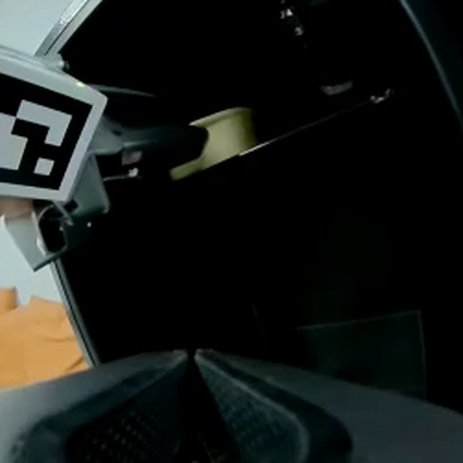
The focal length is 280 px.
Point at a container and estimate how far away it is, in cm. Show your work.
Position in the image: (224, 130)
Opposite edges: (200, 118), (218, 161)
Apparent span = √((218 − 200)² + (161 − 118)²) = 47 px
Actual span ≈ 4.2 cm
Depth = focal length × actual span / apparent span = 280 × 4.2 / 47 = 25.0 cm
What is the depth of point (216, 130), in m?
0.24
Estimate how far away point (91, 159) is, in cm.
16.0
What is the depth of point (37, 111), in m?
0.12
